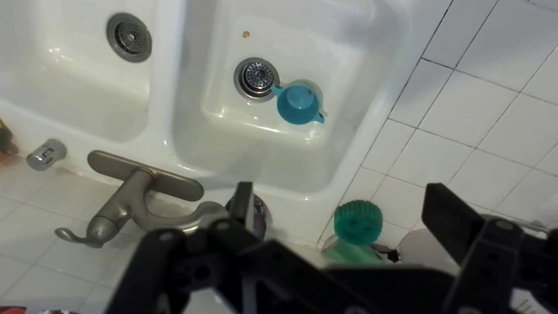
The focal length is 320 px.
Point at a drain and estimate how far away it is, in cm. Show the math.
Location: (256, 79)
Edge pixels: (246, 98), (265, 60)
Size in the image = sqrt((265 - 246)^2 + (98 - 60)^2) = 42 px
Physical size ≈ 10.4 cm
Distance from the camera = focal length * physical size / size in the image = 320 * 10.4 / 42 = 79.2 cm
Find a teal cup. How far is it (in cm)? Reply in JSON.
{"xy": [298, 107], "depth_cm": 76.2}
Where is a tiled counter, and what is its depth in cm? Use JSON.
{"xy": [471, 102], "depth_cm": 52.1}
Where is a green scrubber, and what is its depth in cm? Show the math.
Location: (358, 223)
Edge pixels: (334, 222), (382, 222)
Size in the image = 382 - 334 = 48 px
Physical size ≈ 9.6 cm
Distance from the camera = focal length * physical size / size in the image = 320 * 9.6 / 48 = 64.0 cm
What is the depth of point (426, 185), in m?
0.619
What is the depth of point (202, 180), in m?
0.707
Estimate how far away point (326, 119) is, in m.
0.781
